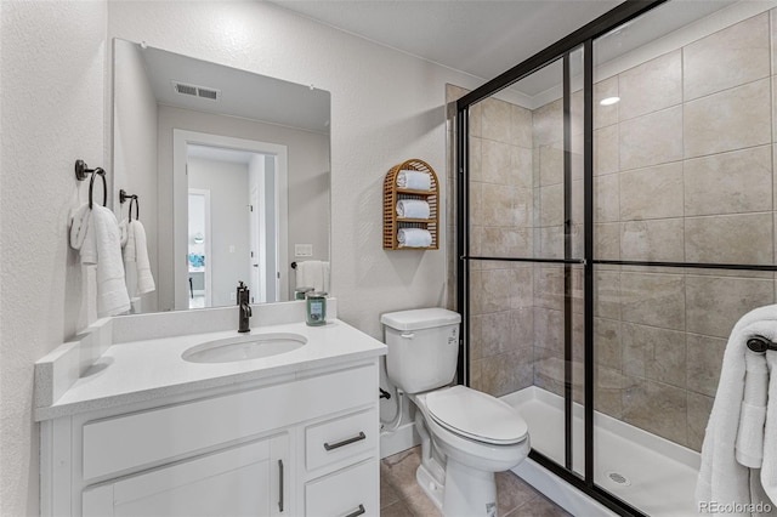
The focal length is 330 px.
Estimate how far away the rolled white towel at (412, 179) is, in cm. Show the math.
Endpoints: (396, 178), (432, 182)
Physical size ≈ 19.6 cm
Size in pixels = √((432 − 396)² + (182 − 178)²) = 36 px
Distance = focal length × physical size / size in pixels = 330 × 19.6 / 36 = 179.7 cm
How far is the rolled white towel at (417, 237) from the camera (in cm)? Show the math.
Endpoints: (397, 237), (432, 237)
Physical size ≈ 19.7 cm
Size in pixels = 432 − 397 = 35 px
Distance = focal length × physical size / size in pixels = 330 × 19.7 / 35 = 185.7 cm
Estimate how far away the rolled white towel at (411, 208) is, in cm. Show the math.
Endpoints: (395, 208), (430, 209)
Physical size ≈ 19.0 cm
Size in pixels = √((430 − 395)² + (209 − 208)²) = 35 px
Distance = focal length × physical size / size in pixels = 330 × 19.0 / 35 = 179.1 cm
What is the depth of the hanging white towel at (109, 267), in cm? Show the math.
Endpoints: (107, 207), (114, 316)
Physical size ≈ 31.4 cm
Size in pixels = √((114 − 107)² + (316 − 207)²) = 109 px
Distance = focal length × physical size / size in pixels = 330 × 31.4 / 109 = 95.1 cm
